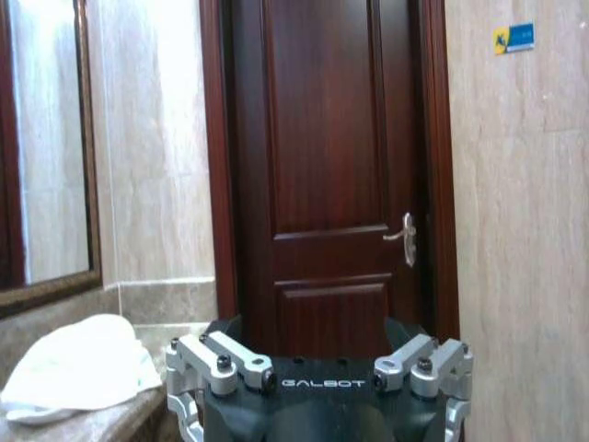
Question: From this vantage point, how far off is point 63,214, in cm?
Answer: 105.0

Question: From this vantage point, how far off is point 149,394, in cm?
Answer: 64.6

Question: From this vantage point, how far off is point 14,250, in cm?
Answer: 107.2

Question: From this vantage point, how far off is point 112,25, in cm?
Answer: 105.0

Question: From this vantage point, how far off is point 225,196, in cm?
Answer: 99.8

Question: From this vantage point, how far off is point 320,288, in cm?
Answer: 109.3

